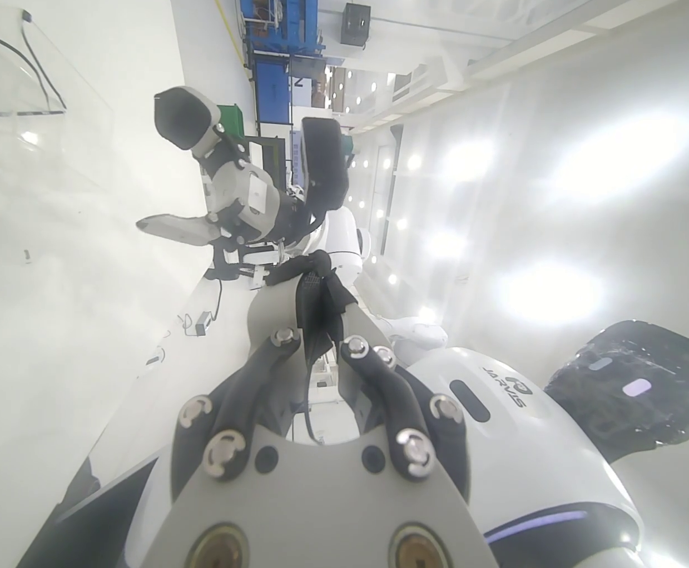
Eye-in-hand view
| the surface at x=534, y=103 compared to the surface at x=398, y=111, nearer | the surface at x=534, y=103 |
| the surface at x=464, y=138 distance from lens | 16.3 ft |
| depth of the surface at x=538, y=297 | 14.0 ft |
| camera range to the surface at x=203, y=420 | 0.2 ft |
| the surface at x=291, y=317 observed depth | 0.4 ft |
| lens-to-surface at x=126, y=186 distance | 1.1 ft |
